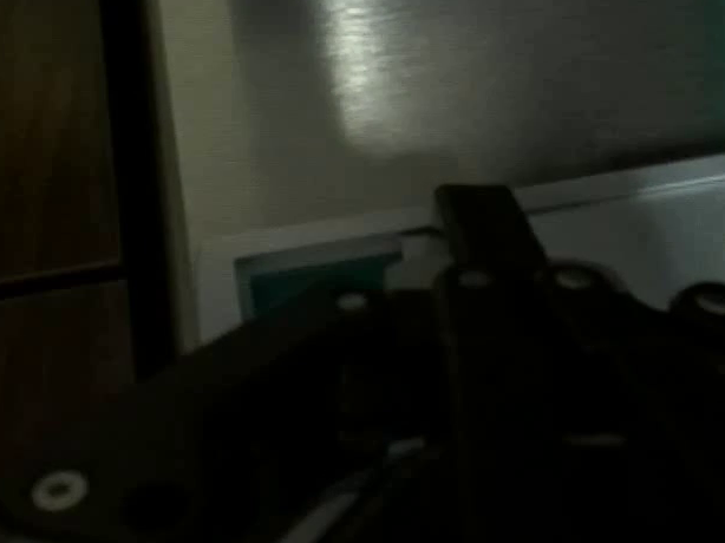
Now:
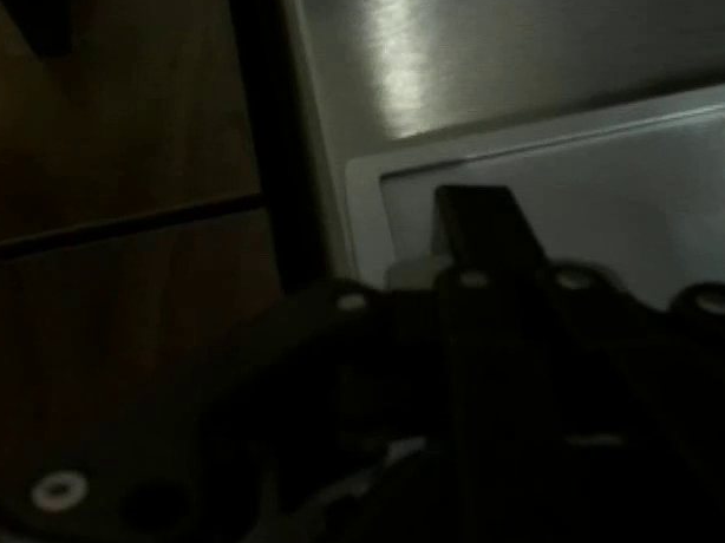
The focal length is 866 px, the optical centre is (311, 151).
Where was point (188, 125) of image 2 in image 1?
[48, 186]
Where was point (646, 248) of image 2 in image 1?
hidden
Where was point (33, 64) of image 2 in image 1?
out of view
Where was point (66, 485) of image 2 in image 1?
on the gripper
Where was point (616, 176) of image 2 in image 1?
hidden
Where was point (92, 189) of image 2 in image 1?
out of view
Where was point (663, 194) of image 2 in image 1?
hidden
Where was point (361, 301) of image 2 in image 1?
on the gripper
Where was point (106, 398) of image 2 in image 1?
out of view
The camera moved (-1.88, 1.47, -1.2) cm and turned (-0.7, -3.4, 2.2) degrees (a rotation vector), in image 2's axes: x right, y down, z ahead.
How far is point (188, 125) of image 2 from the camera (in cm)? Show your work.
Match in image 1: (48, 186)
Lens distortion: small
Corrected for the turn = (48, 186) rotated by (0.7, 3.4, -2.2) degrees = (105, 184)
Disparity in x = 105 - 188 = -83 px
Pixels from centre = 105 - 311 = -206 px
Depth = (focal length * move right - pixels from centre * move ahead) / disparity = (866 * (-1.88) - (-206) * (-1.2)) / (-83) = (-1628.08 - 247.2) / (-83) = -1875.28 / (-83) = 22.6 cm
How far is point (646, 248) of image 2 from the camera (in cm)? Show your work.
Match in image 1: hidden, so can't triangulate
Depth by eye ≈ 18.1 cm
